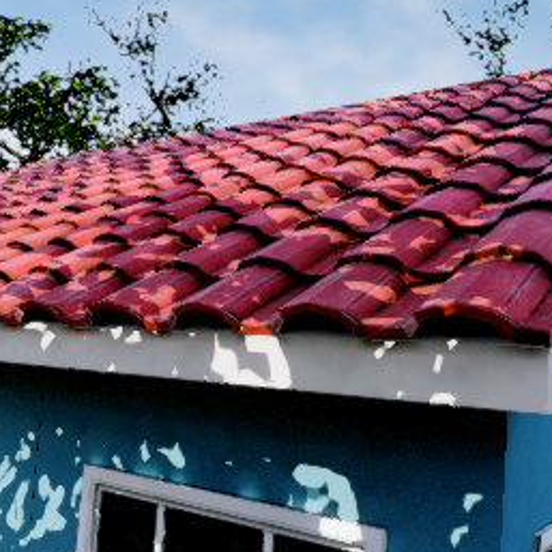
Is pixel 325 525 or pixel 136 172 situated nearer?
pixel 325 525

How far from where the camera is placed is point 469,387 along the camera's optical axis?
7.26 feet

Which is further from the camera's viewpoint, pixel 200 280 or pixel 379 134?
pixel 379 134

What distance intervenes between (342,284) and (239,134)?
6.50 m

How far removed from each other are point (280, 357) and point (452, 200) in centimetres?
133

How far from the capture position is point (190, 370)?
115 inches

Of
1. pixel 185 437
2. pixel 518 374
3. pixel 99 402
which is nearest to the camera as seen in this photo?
pixel 518 374

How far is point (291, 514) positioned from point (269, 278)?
3.76 feet

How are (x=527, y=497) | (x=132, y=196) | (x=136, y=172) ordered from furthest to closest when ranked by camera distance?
(x=136, y=172), (x=132, y=196), (x=527, y=497)

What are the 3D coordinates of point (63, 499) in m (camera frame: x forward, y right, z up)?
(4.19, -1.33, -1.40)

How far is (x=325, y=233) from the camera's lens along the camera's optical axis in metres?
3.48

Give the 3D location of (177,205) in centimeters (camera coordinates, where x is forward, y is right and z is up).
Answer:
(505, -72, 50)

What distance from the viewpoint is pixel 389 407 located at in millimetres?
3033

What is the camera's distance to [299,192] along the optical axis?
440 cm

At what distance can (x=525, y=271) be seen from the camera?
7.93 ft

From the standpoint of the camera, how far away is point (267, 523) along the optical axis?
130 inches

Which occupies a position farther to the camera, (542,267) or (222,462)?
(222,462)

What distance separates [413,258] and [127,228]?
2386mm

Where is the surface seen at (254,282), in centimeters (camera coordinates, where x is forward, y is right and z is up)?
(299, -9, -4)

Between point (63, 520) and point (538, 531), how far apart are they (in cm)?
277

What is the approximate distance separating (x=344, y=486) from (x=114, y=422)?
158 centimetres

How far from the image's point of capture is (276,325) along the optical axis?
2641 millimetres

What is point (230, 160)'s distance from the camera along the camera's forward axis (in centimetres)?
642
